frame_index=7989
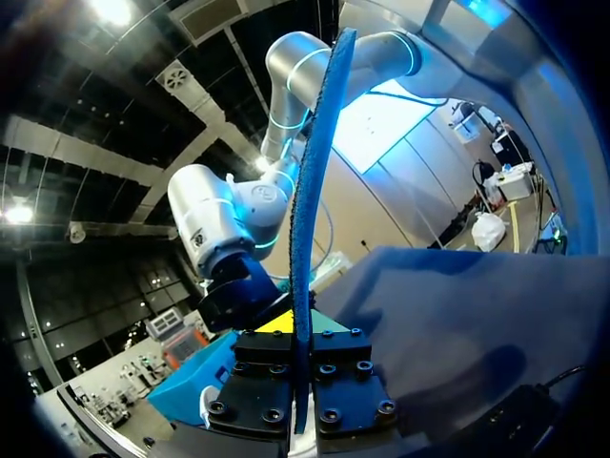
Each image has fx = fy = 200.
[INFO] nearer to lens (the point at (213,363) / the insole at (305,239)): insole at (305,239)
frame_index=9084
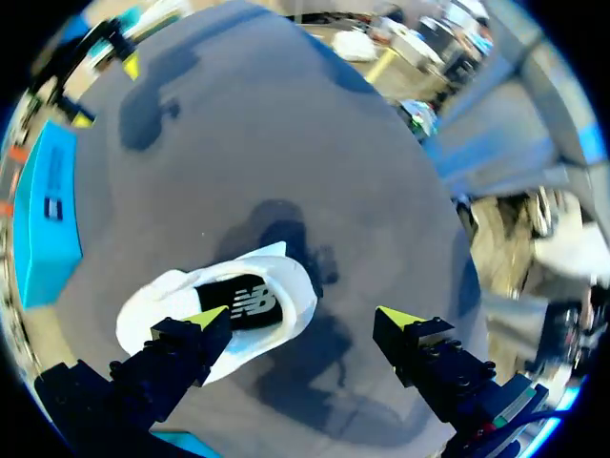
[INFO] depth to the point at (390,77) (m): 1.19
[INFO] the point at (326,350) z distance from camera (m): 0.24
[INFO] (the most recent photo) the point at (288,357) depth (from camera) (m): 0.23
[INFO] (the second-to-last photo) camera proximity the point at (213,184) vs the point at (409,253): point at (213,184)
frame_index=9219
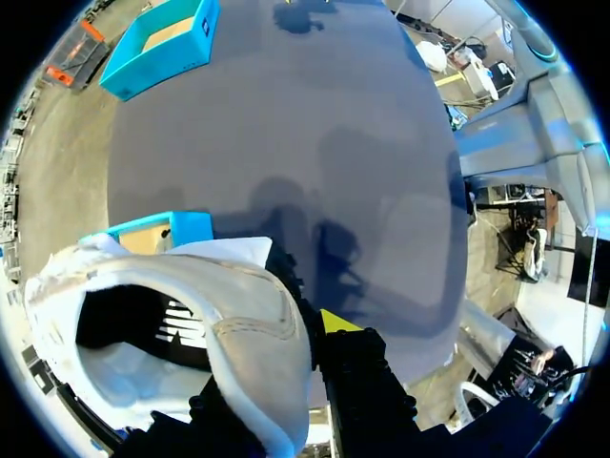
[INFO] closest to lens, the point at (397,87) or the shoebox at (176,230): shoebox at (176,230)
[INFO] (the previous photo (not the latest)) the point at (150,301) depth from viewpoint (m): 0.20
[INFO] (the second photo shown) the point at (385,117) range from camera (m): 0.28
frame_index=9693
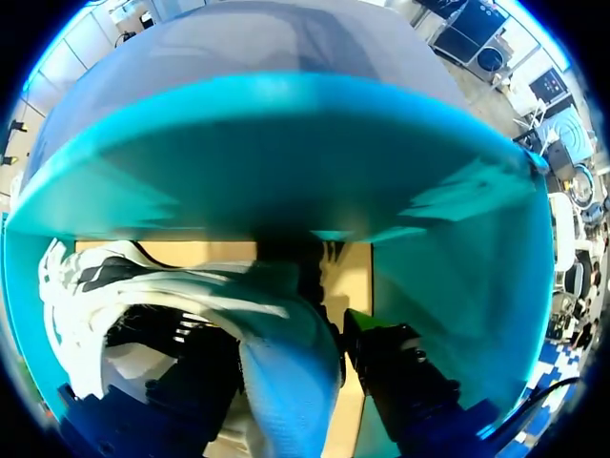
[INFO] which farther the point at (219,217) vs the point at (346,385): point at (346,385)
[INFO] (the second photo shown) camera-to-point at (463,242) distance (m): 0.27
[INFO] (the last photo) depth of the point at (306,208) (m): 0.08
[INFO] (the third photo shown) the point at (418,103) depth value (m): 0.39
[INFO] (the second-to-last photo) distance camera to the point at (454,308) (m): 0.45
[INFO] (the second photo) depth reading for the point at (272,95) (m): 0.26
